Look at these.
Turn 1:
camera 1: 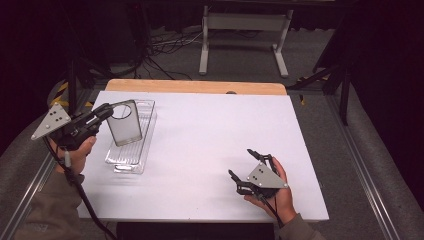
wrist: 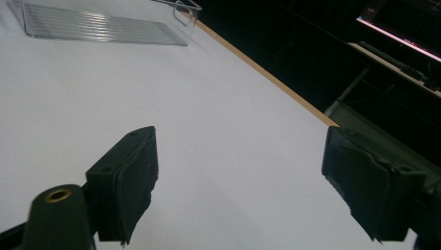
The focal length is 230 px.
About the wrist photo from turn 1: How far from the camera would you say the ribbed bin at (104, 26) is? 356 mm
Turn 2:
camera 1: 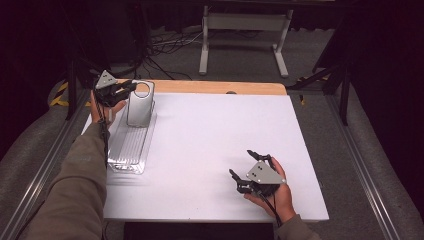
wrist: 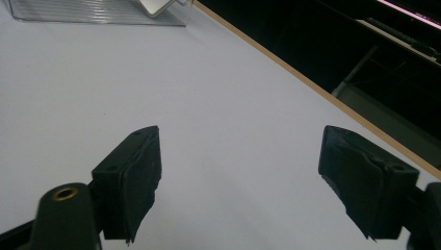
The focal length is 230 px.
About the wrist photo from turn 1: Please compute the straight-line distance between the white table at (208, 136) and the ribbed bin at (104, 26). 257 mm
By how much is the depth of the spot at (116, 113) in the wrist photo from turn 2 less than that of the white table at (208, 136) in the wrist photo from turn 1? 55 mm
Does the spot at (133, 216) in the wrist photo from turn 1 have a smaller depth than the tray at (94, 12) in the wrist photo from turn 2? yes
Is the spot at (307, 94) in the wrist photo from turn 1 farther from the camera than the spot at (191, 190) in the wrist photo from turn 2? yes
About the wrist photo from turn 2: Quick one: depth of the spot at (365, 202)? 72 mm
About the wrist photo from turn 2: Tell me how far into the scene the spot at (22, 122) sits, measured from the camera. 169 mm
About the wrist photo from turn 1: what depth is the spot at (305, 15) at 1458 mm
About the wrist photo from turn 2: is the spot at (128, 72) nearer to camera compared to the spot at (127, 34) yes
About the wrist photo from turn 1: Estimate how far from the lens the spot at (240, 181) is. 228 mm
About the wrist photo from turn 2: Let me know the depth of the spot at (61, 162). 158 mm
